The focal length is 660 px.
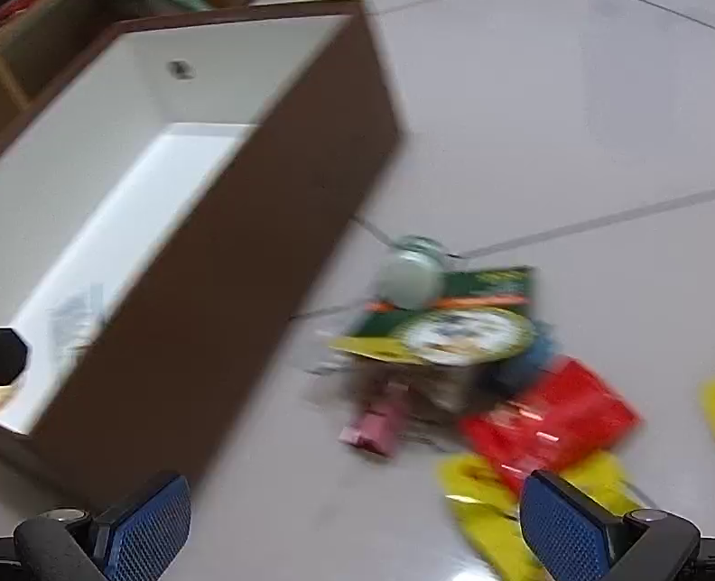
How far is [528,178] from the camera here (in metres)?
0.436

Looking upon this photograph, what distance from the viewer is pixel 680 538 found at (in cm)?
8.2

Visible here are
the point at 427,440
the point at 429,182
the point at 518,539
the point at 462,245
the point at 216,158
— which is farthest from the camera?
the point at 216,158

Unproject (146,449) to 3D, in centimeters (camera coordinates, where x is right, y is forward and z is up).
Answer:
(-10.2, 30.8, -7.6)

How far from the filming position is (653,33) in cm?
51.2

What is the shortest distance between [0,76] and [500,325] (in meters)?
0.893

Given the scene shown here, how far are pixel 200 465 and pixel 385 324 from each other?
12.4 cm

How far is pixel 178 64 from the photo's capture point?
0.536 metres

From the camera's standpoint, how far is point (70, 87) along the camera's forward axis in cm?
49.4

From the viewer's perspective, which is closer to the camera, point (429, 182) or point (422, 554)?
point (422, 554)

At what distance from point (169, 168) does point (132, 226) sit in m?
0.069

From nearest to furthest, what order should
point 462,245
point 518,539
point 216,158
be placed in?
1. point 518,539
2. point 462,245
3. point 216,158

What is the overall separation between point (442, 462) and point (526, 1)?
0.467 m

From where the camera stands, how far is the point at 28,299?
49.6cm

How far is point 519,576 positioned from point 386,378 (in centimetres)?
12.4

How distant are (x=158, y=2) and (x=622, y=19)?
3.298ft

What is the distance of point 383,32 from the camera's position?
0.617m

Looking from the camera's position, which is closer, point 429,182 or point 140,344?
point 140,344

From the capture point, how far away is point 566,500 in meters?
0.112

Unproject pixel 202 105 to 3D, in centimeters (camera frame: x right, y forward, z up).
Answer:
(-13.5, 56.5, 16.3)

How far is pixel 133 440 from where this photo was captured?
0.982 feet

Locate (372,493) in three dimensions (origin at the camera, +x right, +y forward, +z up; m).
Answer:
(0.008, 0.323, -0.100)
